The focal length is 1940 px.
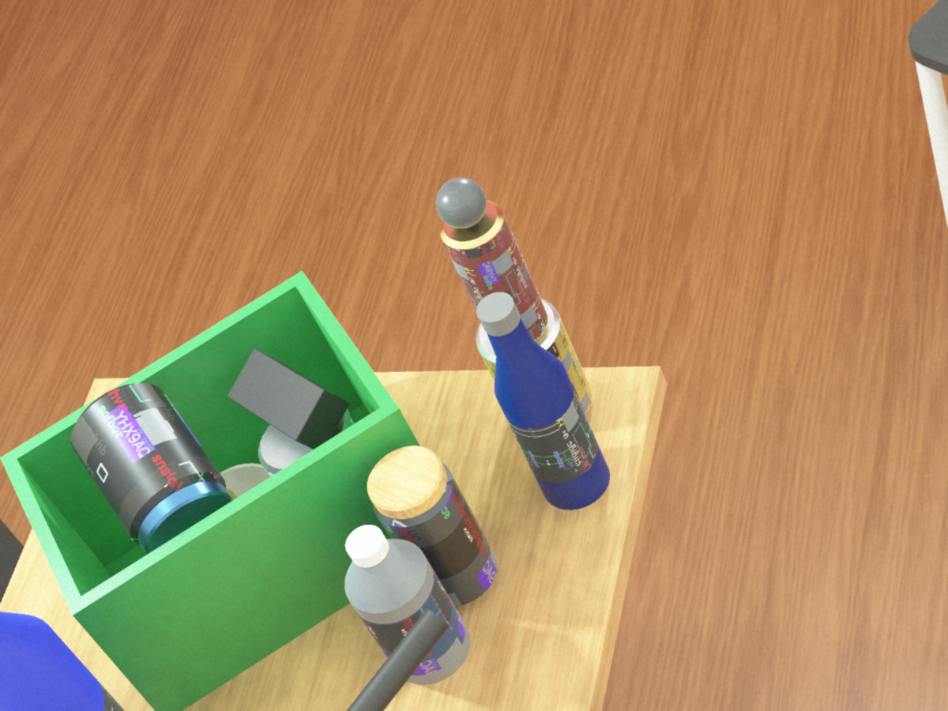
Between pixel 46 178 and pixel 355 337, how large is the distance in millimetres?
842

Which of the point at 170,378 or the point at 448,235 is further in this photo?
the point at 170,378

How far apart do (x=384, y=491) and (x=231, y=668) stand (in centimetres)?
23.0

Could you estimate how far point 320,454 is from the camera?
153.0 centimetres

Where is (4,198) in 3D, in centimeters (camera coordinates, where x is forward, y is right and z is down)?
(356.8, -86.3, -28.8)

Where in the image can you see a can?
[495, 265]

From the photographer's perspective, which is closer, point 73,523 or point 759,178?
point 73,523

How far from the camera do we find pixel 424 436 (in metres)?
1.74

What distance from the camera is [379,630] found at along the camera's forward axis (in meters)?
1.51

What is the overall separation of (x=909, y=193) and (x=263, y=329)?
4.865 ft

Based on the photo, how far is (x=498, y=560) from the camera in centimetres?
162.5

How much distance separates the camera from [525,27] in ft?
11.20

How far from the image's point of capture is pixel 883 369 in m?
2.69

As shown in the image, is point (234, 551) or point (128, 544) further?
point (128, 544)

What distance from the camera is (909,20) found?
3.12 meters

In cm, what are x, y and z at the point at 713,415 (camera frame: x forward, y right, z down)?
(273.4, 33.8, 8.5)

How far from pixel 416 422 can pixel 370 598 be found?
0.963ft

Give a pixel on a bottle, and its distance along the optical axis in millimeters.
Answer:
(401, 598), 1486 millimeters

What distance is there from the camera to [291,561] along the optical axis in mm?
1581
